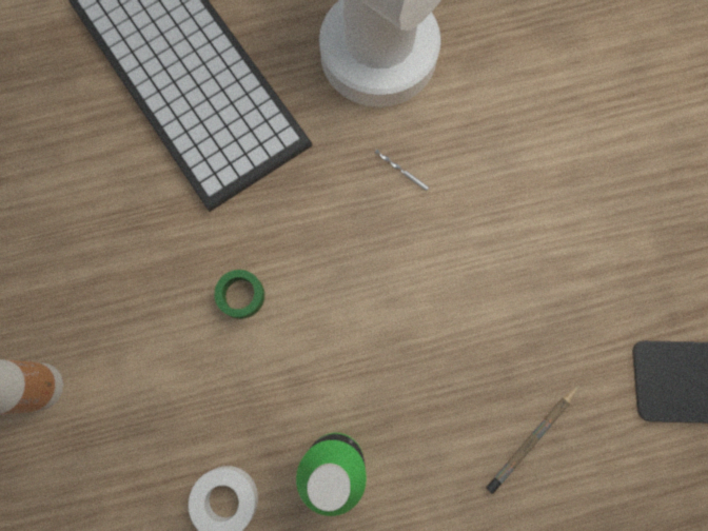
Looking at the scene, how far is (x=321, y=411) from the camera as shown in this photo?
561mm

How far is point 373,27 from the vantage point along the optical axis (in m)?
0.534

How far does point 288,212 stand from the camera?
0.604m

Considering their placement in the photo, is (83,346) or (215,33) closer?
(83,346)

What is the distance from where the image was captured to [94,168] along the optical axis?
0.615m

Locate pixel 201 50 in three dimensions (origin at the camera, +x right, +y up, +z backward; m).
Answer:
(-0.166, 0.234, -0.625)

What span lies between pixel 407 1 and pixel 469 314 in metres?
0.296

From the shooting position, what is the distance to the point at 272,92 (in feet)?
2.028

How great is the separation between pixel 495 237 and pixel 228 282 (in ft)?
0.909

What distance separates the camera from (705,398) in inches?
21.87

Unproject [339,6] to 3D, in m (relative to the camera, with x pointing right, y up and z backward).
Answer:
(-0.015, 0.276, -0.616)

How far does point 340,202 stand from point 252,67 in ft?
0.583

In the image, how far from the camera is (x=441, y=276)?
58.9 centimetres

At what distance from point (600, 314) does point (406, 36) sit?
33.5cm

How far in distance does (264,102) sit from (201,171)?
0.101 metres

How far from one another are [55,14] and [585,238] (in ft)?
2.091

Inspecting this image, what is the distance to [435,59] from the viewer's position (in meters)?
0.606

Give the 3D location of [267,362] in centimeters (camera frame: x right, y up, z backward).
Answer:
(-8.6, -9.7, -57.1)

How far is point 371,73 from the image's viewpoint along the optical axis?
1.966ft
